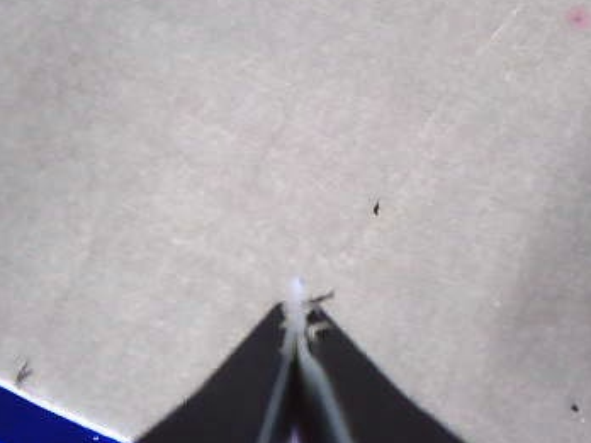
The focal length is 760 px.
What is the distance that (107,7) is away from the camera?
36.4 centimetres

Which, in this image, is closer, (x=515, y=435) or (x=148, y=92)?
(x=515, y=435)

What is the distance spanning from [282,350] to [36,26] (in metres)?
0.302

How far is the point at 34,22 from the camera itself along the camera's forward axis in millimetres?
363

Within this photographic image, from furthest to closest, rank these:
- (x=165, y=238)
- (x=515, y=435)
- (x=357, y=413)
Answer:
1. (x=165, y=238)
2. (x=515, y=435)
3. (x=357, y=413)

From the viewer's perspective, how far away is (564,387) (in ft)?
1.049

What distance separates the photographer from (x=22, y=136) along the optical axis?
1.148 feet

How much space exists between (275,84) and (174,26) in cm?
5.7

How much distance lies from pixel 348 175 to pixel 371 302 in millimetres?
58

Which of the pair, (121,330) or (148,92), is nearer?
(121,330)

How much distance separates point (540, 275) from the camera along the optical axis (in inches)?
12.99

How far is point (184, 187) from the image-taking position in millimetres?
343

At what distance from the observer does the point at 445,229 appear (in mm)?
336

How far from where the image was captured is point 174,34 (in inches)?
14.18

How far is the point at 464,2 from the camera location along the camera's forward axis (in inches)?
14.14

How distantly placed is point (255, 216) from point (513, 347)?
0.123m

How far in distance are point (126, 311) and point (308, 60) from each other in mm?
141

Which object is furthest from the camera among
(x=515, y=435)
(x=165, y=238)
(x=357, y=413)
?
(x=165, y=238)

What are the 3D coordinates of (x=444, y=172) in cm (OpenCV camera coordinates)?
(6.7, -2.2, 34.1)

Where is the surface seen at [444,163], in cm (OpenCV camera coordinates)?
(6.7, -2.6, 34.2)

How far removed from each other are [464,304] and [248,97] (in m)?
0.134

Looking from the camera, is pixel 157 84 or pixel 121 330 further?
pixel 157 84

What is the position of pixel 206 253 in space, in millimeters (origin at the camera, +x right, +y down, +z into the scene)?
(-39, 14, 336)
